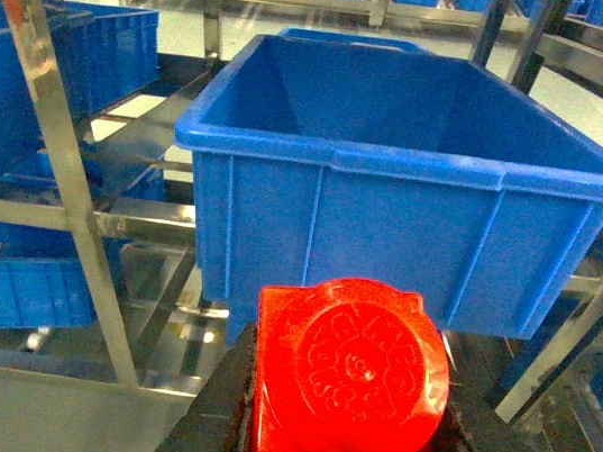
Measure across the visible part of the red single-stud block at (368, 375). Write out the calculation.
Physical size ≈ 3.0 cm
Endpoints: (258, 370), (448, 379)
Apparent size = sqrt((448 - 258)^2 + (379 - 370)^2) = 190 px
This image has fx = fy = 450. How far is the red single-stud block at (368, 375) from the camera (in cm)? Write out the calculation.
Distance from the camera = focal length * physical size / apparent size = 450 * 3.0 / 190 = 7.1 cm
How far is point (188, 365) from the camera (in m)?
1.17
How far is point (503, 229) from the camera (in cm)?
34.6
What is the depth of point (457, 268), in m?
0.37
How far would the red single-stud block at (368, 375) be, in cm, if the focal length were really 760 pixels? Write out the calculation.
Distance from the camera = focal length * physical size / apparent size = 760 * 3.0 / 190 = 12.0 cm
